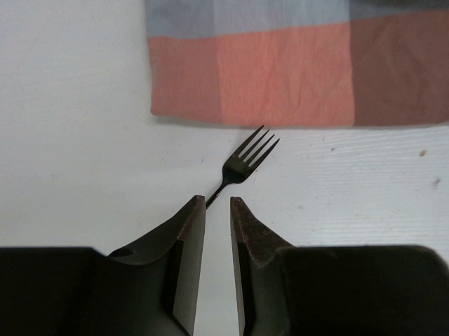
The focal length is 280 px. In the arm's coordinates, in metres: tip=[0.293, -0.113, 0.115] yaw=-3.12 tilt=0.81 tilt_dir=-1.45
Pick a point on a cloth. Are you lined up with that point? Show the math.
Cloth: pixel (313, 63)
Spot straight below the gripper: (231, 181)
Error right in the picture: about 0.066 m
Error up in the picture: about 0.095 m
Picture right, in the arm's axes = (cos(yaw), sin(yaw)) = (cos(-3.12), sin(-3.12)) = (-1.000, -0.022)
Picture up, in the arm's axes = (-sin(yaw), cos(yaw)) = (0.022, -1.000)
Move = error right * picture right + error up * picture up = 0.066 * (-1.000, -0.022) + 0.095 * (0.022, -1.000) = (-0.064, -0.096) m
New position = tip + move = (0.293, -0.113) + (-0.064, -0.096) = (0.229, -0.209) m
Distance to move = sqrt((-0.064)^2 + (-0.096)^2) = 0.115 m
Lined up (within 0.02 m)? 0.115 >= 0.02, so no
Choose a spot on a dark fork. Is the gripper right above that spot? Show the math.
Dark fork: pixel (237, 168)
Spot straight below the gripper: (231, 181)
Error right in the picture: about 0.005 m
Error up in the picture: about 0.012 m
Picture right, in the arm's axes = (cos(yaw), sin(yaw)) = (cos(-3.12), sin(-3.12)) = (-1.000, -0.022)
Picture up, in the arm's axes = (-sin(yaw), cos(yaw)) = (0.022, -1.000)
Move = error right * picture right + error up * picture up = 0.005 * (-1.000, -0.022) + 0.012 * (0.022, -1.000) = (-0.005, -0.012) m
New position = tip + move = (0.293, -0.113) + (-0.005, -0.012) = (0.288, -0.125) m
Distance to move = sqrt((-0.005)^2 + (-0.012)^2) = 0.013 m
Lined up (within 0.02 m)? 0.013 < 0.02, so yes
